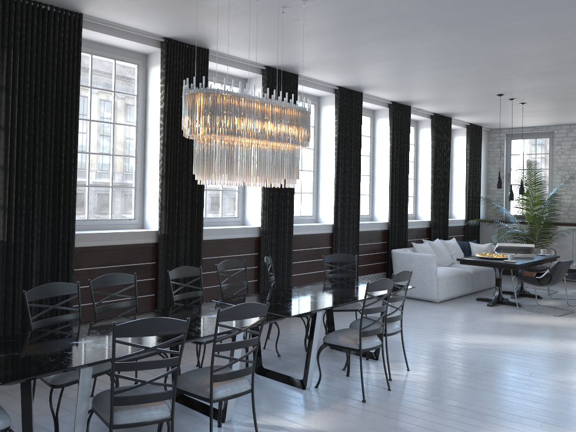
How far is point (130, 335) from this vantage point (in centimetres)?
273

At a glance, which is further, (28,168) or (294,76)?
(294,76)

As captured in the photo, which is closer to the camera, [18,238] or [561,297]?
[18,238]

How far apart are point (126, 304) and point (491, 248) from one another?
7.68 meters

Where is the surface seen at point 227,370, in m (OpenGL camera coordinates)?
(-0.39, -1.00, -3.44)

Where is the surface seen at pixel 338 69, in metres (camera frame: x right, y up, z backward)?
(0.67, 1.93, -6.77)

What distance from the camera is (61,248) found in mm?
4891

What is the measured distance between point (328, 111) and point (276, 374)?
4565mm

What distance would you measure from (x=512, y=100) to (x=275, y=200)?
452 cm

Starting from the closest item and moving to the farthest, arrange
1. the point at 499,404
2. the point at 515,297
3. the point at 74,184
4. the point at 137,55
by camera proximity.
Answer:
1. the point at 499,404
2. the point at 74,184
3. the point at 137,55
4. the point at 515,297

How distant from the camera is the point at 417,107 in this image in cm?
949

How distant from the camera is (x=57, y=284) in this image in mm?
3803

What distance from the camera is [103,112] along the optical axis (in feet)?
18.2

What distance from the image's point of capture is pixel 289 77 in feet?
23.0

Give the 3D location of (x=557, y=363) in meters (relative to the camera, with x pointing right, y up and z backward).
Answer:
(2.69, -1.47, -5.24)

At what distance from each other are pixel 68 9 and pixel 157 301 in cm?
306

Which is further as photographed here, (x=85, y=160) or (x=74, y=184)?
(x=85, y=160)

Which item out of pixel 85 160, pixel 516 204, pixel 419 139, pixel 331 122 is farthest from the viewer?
pixel 516 204

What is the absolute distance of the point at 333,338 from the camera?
4.36 meters

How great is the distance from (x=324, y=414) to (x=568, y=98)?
7.02 metres

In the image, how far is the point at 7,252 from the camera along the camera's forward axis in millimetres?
4542

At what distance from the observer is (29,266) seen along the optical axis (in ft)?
15.2

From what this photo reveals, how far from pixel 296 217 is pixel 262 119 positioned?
153 inches
